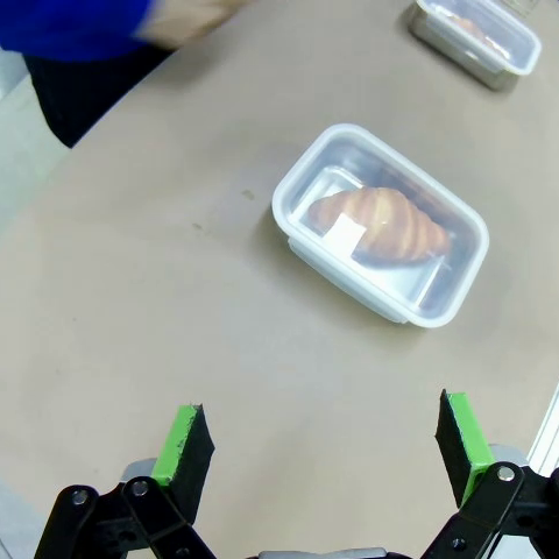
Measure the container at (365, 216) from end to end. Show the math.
Actual span ≈ 19.3 cm
Edges: (294, 167), (467, 291)
Apparent span = √((467 - 294)² + (291 - 167)²) = 213 px
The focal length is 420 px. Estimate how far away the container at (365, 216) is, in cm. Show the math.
Depth = focal length · actual span / apparent span = 420 · 19.3 / 213 = 38.1 cm
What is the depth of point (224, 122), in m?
0.423
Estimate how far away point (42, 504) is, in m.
0.298
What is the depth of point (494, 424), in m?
0.407
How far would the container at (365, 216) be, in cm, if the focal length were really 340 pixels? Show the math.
Depth = focal length · actual span / apparent span = 340 · 19.3 / 213 = 30.8 cm
